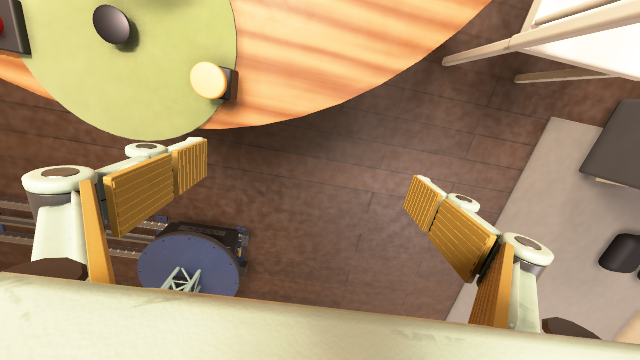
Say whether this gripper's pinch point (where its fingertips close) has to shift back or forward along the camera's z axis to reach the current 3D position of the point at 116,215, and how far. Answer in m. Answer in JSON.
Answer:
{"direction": "back", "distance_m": 0.093}

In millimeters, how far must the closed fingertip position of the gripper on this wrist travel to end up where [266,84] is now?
280

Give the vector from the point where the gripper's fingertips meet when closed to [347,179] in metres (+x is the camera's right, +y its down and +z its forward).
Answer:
(0.161, 0.002, 1.072)

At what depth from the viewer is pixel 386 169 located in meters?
1.259

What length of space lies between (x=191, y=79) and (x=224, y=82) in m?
0.047

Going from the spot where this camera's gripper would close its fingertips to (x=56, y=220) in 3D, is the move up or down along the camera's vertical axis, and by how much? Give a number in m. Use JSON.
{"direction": "down", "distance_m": 0.019}

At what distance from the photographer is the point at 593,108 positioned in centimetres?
118.3

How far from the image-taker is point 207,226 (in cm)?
129.2

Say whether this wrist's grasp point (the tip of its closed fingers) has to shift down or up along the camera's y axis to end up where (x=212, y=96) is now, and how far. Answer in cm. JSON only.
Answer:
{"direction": "up", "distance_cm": 12.2}

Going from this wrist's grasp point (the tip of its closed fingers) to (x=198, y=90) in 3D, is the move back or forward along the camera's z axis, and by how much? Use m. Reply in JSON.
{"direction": "forward", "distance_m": 0.143}

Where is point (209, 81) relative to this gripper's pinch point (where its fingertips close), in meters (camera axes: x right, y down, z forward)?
(-0.157, -0.142, 0.139)

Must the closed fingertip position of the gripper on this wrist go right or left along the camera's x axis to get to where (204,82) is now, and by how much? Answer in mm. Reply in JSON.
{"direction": "left", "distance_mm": 164}

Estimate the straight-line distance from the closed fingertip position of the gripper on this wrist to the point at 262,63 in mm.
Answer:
293

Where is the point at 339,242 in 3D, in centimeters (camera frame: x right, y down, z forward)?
(12.1, 38.7, 141.4)

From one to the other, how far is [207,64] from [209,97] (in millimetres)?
45

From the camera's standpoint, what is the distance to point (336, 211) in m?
1.339

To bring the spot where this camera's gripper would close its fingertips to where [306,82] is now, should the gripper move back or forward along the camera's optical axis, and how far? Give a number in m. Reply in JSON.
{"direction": "forward", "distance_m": 0.209}

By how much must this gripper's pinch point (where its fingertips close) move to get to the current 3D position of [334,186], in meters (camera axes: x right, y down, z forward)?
(0.089, 0.041, 1.084)

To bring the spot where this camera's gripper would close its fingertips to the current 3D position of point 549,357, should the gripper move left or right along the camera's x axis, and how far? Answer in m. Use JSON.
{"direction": "right", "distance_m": 0.038}

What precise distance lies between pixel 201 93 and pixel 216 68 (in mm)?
44
